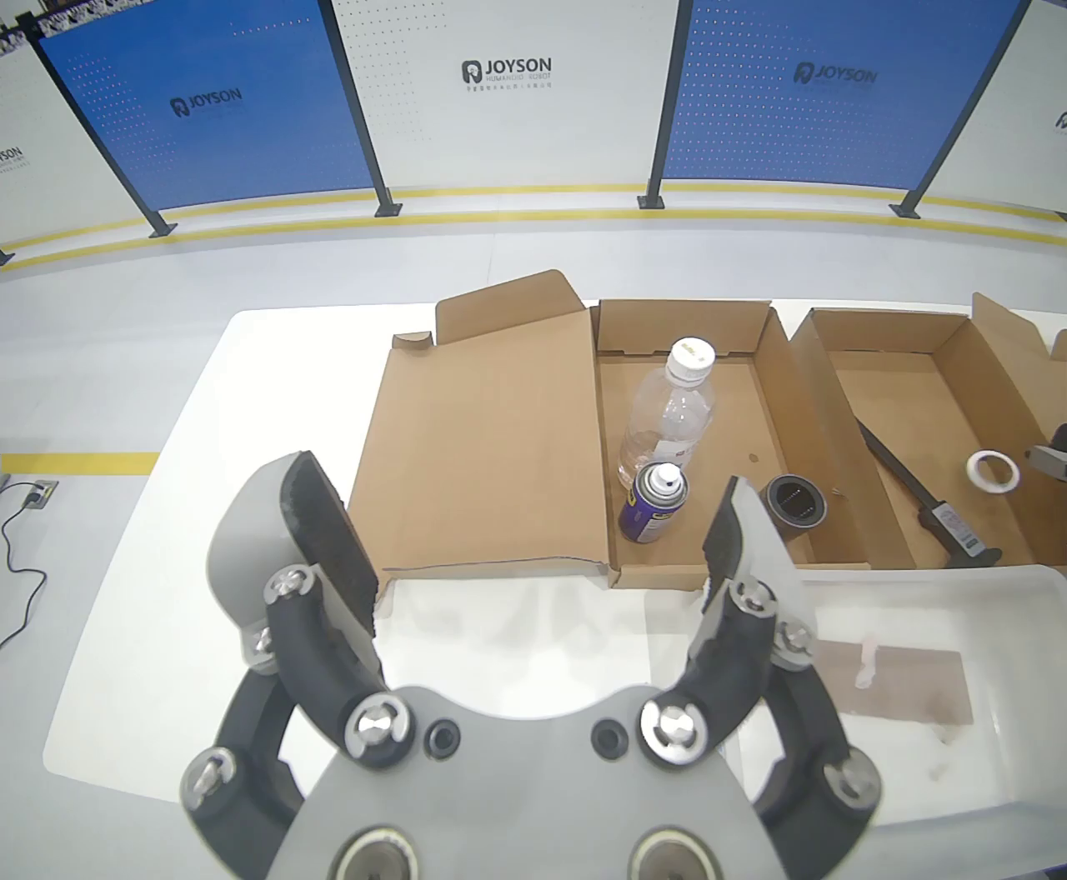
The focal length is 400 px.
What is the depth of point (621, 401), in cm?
48.1
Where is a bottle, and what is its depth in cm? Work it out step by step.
Position in the image: (672, 411)
Edges: (632, 405), (707, 426)
Apparent size = √((707 − 632)² + (426 − 405)²) = 78 px
Actual size ≈ 6.0 cm
Depth = focal length × actual size ÷ apparent size = 400 × 6.0 ÷ 78 = 30.8 cm
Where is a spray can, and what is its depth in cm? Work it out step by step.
Position in the image: (657, 493)
Edges: (629, 490), (673, 513)
Apparent size = √((673 − 629)² + (513 − 490)²) = 50 px
Actual size ≈ 3.9 cm
Depth = focal length × actual size ÷ apparent size = 400 × 3.9 ÷ 50 = 31.2 cm
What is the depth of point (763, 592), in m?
0.083
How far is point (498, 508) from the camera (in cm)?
38.2
